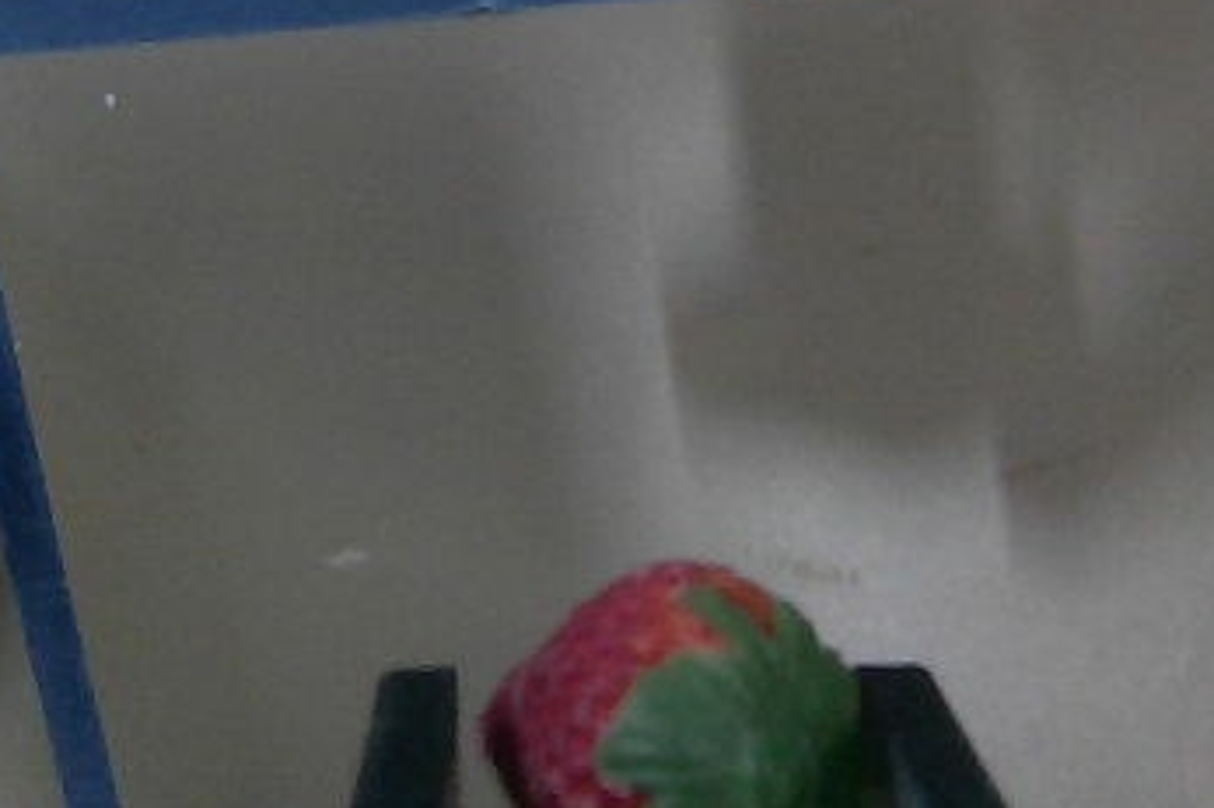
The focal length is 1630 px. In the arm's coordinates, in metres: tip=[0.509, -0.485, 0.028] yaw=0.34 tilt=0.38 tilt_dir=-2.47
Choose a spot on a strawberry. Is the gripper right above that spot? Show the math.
Strawberry: pixel (676, 739)
Going straight down, the gripper lands at: (652, 768)
Offset right in the image ≈ 0.008 m
Offset up in the image ≈ 0.016 m
Image right, in the arm's axes = (cos(yaw), sin(yaw)) = (cos(0.34), sin(0.34)) = (0.943, 0.333)
Image up, in the arm's axes = (-sin(yaw), cos(yaw)) = (-0.333, 0.943)
Move = offset right · image right + offset up · image up = 0.008 · (0.943, 0.333) + 0.016 · (-0.333, 0.943) = (0.002, 0.018) m
Goal = tip + move = (0.509, -0.485) + (0.002, 0.018) = (0.511, -0.467) m
Distance to move = √(0.002² + 0.018²) = 0.018 m
Lined up (within 0.02 m)? 0.018 < 0.02, so yes
